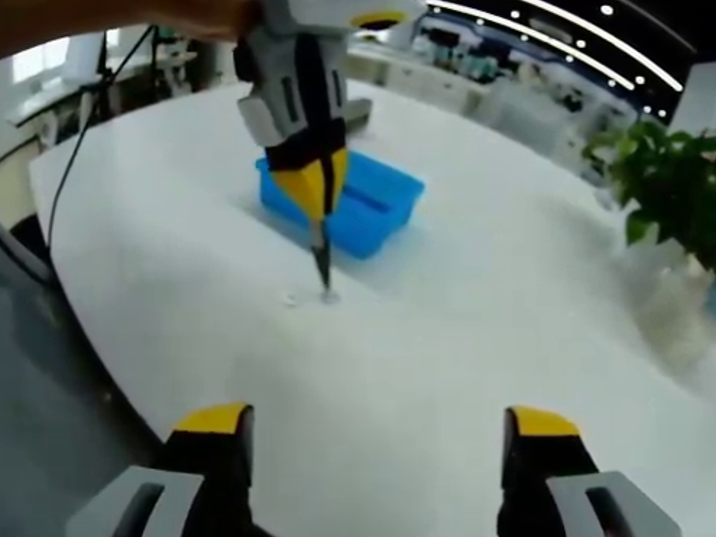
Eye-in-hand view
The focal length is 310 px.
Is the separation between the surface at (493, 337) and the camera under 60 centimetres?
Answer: yes
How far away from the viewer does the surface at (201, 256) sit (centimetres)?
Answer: 27.5 centimetres.
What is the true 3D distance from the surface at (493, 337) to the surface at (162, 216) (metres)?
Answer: Just about 0.384 metres.
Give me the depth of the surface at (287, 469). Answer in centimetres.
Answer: About 16.0 centimetres from the camera.
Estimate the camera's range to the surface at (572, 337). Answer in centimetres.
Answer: Maybe 28.4 centimetres.
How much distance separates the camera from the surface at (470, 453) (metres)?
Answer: Somewhere near 0.184 metres.
